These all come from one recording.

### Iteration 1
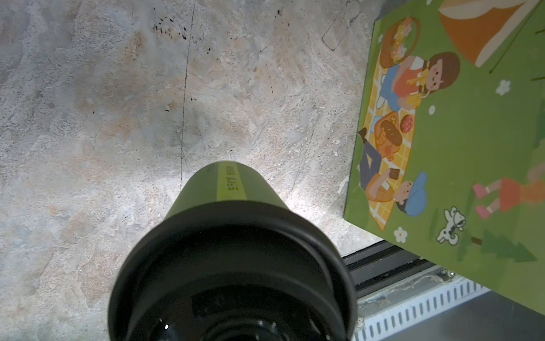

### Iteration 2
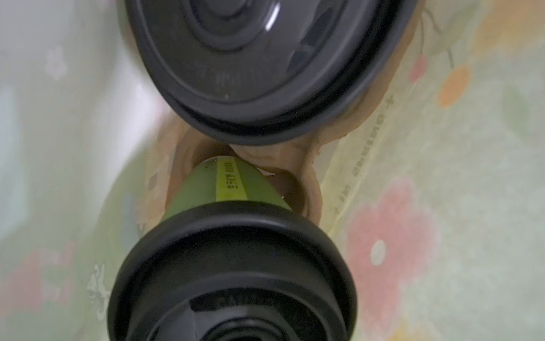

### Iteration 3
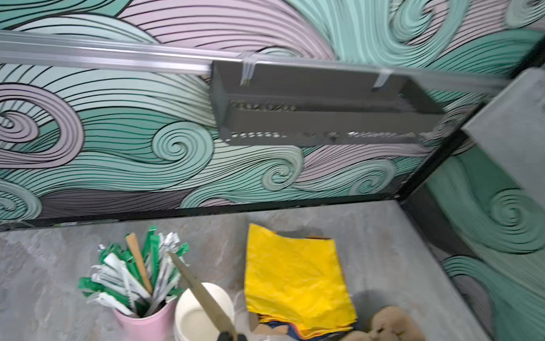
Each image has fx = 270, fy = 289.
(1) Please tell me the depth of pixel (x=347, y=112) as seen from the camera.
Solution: 43.9 centimetres
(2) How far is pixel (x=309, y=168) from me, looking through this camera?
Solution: 78.3 centimetres
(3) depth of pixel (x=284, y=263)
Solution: 62.1 centimetres
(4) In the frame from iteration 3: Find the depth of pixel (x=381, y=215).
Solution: 89.7 centimetres
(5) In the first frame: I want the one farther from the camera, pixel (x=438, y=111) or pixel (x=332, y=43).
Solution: pixel (x=332, y=43)
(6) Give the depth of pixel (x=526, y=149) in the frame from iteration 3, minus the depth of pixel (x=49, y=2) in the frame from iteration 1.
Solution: 44.2 centimetres
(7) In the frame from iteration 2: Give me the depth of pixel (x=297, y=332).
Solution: 7.5 centimetres
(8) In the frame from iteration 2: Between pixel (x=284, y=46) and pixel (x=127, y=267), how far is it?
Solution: 7.3 centimetres
